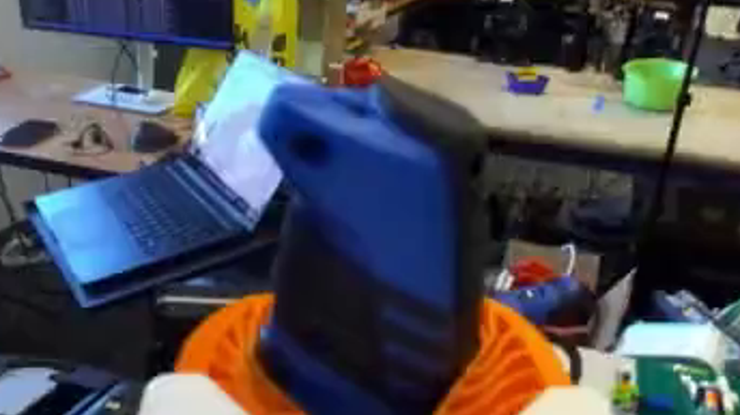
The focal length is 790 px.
Depth to the point at (33, 97), please.
204 cm

Find the distance between the point at (594, 280) and the camera.
120 cm

What's the straight distance from the point at (33, 54) over to the point at (517, 235)?
189 cm

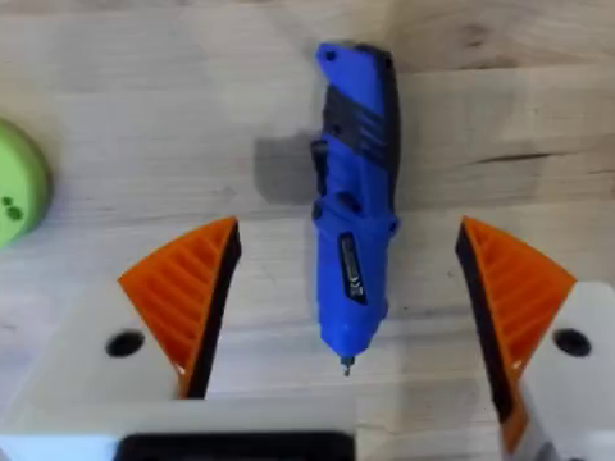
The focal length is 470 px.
Depth to the point at (326, 190), please.
31 cm

Find the distance between the point at (310, 199) and the camera.
35 cm

What's the straight distance from the point at (263, 378) over to the blue screwdriver at (352, 218)?
18 cm

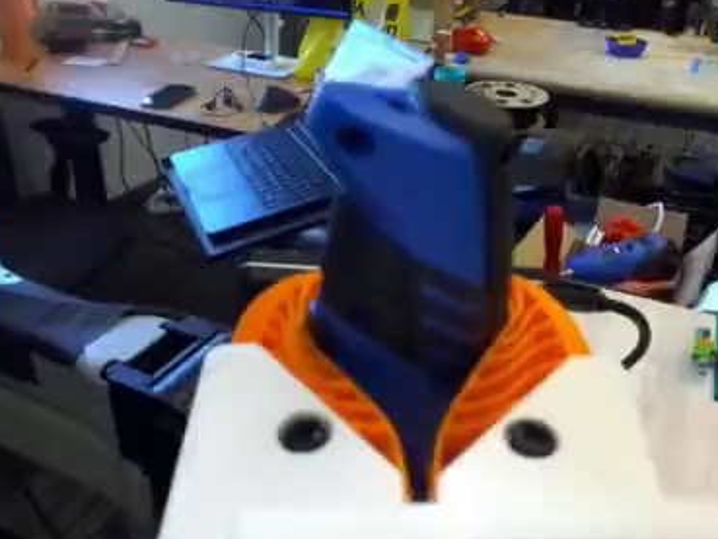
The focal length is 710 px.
Depth to the point at (547, 178), please.
267 cm

Find the distance between the point at (259, 216) and the camera.
102 cm

What's the straight distance from the point at (123, 236) over to the point at (547, 178)?
156 cm

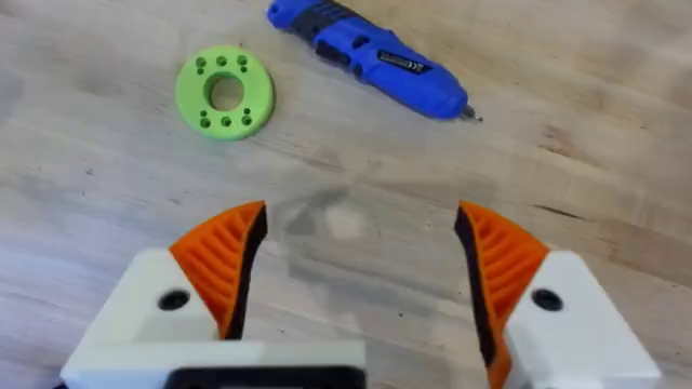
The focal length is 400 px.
Depth to the screwdriver at (406, 76), please.
37 cm

Find the distance between the point at (580, 220) and the camera.
45 cm

What's the straight distance from the screwdriver at (406, 76) over to the point at (234, 145)?
19 cm

